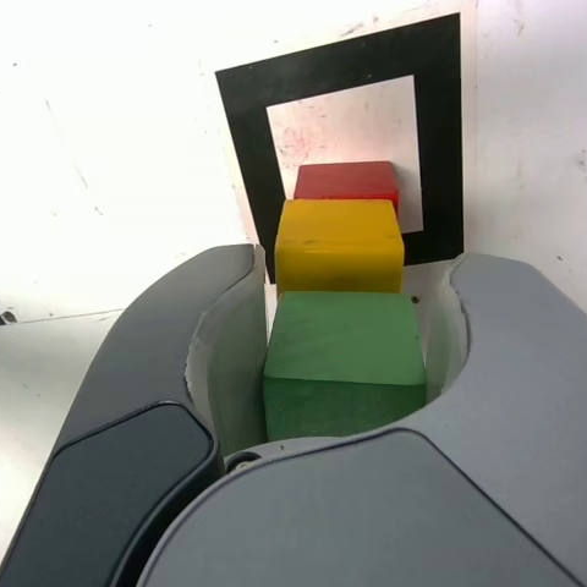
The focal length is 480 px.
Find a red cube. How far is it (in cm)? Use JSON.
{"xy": [345, 182], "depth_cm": 19.5}
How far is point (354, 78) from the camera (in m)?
0.19
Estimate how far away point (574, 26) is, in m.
0.17
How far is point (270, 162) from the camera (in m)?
0.22
